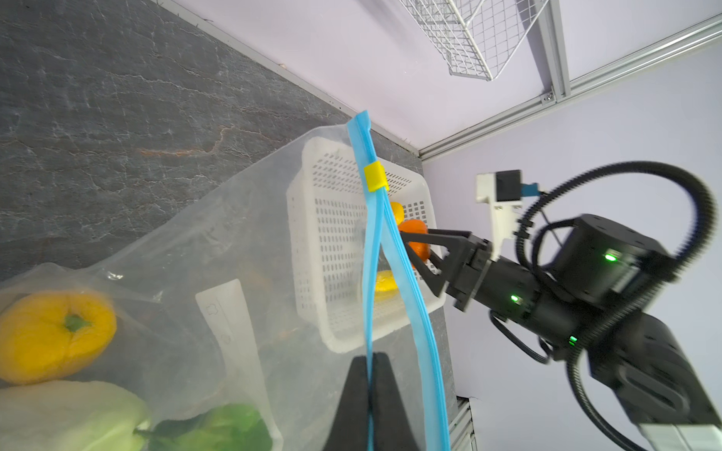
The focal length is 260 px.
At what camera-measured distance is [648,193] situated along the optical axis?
56.0 centimetres

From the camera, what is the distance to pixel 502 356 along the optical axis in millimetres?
722

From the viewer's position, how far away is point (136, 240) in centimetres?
27.4

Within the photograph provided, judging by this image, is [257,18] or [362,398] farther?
[257,18]

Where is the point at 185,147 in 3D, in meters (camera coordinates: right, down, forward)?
(-0.218, -0.091, 0.326)

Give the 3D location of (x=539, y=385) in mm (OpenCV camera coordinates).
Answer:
(459, 384, 664)

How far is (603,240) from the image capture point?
21.7 cm

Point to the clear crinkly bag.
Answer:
(230, 243)

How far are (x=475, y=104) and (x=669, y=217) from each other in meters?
0.47

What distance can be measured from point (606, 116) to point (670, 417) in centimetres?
64.9

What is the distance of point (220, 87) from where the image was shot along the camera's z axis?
1.231 feet

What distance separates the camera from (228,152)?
1.203 feet

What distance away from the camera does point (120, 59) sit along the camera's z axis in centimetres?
29.4

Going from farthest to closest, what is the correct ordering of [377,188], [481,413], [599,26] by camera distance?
1. [481,413]
2. [599,26]
3. [377,188]

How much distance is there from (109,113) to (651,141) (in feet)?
3.11

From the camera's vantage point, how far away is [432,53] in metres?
0.51

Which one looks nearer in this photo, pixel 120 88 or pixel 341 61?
pixel 120 88

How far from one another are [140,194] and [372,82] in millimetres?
465
